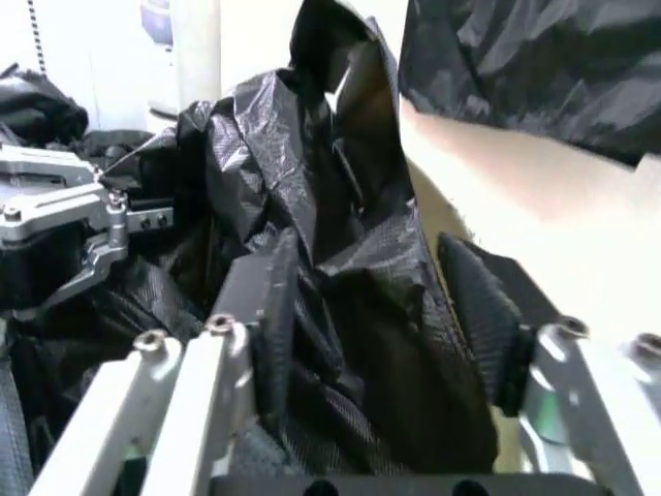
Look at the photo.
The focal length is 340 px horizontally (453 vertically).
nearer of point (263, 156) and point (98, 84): point (263, 156)
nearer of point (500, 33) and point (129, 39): point (500, 33)
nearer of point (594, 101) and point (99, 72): point (594, 101)
